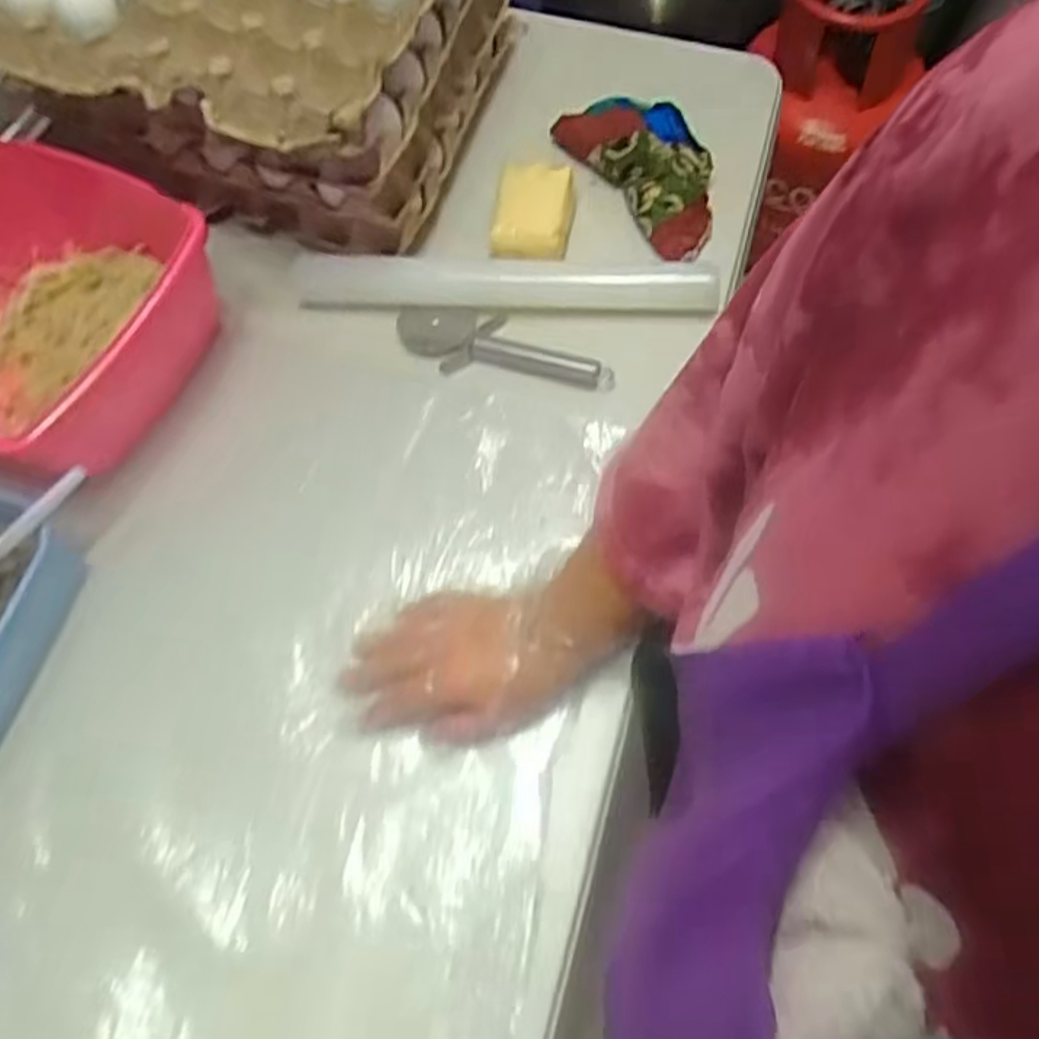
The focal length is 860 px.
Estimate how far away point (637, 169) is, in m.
0.74
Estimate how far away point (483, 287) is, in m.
0.69
